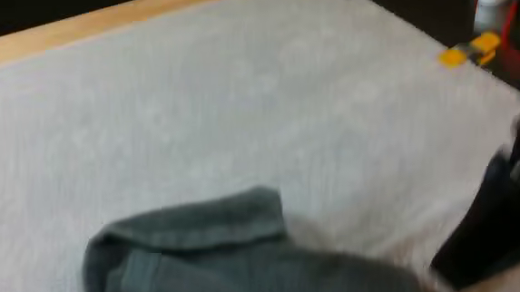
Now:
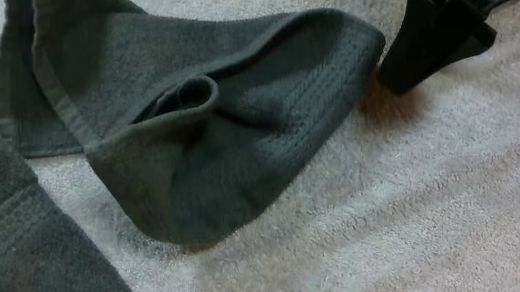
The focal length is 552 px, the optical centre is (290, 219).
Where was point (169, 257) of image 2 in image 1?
out of view
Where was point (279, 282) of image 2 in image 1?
out of view
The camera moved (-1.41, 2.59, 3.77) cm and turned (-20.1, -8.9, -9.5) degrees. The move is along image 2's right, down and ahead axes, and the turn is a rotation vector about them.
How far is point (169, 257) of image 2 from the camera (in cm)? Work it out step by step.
Same point in image 1: out of view, so can't triangulate
Depth ≈ 31.8 cm
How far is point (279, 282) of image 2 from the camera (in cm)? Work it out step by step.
Same point in image 1: out of view, so can't triangulate
Depth ≈ 31.7 cm
